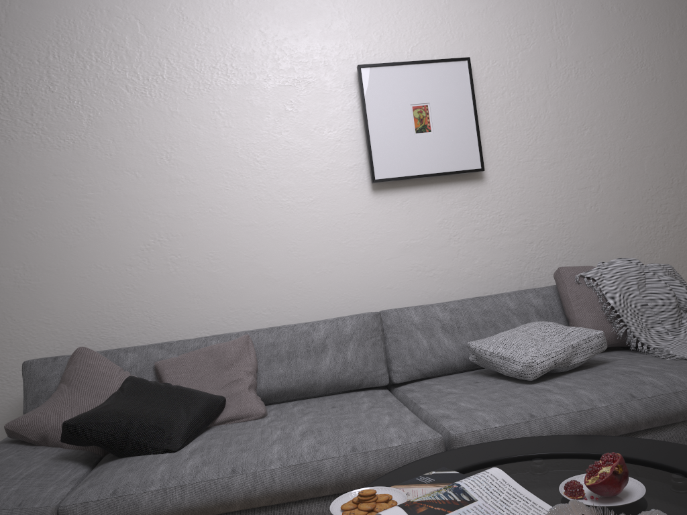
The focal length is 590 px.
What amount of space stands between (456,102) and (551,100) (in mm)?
550

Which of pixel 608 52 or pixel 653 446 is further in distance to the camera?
pixel 608 52

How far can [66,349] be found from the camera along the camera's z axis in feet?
8.78

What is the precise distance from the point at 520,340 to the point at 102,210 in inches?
75.9

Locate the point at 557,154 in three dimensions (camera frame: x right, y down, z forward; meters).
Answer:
(1.00, -0.54, 3.12)

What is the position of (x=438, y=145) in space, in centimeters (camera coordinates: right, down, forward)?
(35, -56, 294)

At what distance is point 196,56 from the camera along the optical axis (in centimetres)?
281

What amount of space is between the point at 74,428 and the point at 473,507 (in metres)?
1.35

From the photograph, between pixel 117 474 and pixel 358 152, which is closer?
pixel 117 474

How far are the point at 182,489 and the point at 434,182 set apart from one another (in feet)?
6.22

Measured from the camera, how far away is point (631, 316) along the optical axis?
2.53m

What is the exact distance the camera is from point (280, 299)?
9.34 feet

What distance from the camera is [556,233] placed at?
10.2ft

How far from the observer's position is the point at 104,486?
167 cm

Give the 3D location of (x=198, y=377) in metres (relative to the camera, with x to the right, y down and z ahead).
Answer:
(-0.66, 0.47, 2.33)

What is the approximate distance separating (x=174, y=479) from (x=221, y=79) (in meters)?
1.87

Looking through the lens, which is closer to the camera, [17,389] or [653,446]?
[653,446]

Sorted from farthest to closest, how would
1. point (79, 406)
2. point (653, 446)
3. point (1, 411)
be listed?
1. point (1, 411)
2. point (79, 406)
3. point (653, 446)

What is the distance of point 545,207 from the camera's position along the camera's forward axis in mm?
3098

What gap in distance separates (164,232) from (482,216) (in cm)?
156

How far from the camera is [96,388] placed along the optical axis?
2.21 m

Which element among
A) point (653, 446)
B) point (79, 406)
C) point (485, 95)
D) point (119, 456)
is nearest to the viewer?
point (653, 446)

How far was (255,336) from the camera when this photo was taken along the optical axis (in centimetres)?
251
